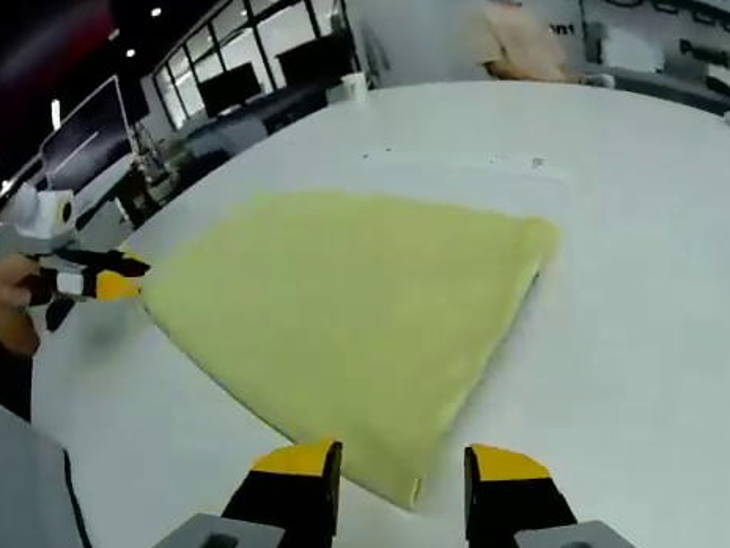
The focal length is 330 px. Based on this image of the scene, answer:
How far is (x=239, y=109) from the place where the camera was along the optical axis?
2519 mm

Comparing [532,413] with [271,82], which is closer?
[532,413]

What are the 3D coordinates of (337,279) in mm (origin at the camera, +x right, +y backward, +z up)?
(-20, -241, -4)

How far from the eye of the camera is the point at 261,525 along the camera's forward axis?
57mm

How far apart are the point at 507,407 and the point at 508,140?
36.4 centimetres

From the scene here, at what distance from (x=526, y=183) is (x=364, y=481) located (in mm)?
290

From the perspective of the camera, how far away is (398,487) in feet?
0.40

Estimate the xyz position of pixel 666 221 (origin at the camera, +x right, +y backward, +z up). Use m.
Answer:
(0.254, -0.194, 0.050)

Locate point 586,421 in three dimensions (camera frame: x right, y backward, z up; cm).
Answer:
(10.1, -11.7, -6.7)

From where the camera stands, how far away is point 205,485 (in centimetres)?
14.1

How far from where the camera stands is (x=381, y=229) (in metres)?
0.28

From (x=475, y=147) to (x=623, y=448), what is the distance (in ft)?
1.25

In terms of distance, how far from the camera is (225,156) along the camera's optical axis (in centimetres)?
236.4

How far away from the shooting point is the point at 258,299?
0.828 ft

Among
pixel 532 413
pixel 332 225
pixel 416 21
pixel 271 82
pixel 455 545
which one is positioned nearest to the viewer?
pixel 455 545

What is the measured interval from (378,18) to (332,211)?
2.52m

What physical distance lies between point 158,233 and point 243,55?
14.642ft

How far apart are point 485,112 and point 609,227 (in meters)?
0.39

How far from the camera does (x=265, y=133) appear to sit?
2043 millimetres

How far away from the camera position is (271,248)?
0.31 m

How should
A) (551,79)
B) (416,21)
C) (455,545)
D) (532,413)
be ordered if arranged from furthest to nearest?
(416,21)
(551,79)
(532,413)
(455,545)

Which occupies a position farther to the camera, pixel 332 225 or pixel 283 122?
pixel 283 122

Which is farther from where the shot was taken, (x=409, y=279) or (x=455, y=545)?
(x=409, y=279)
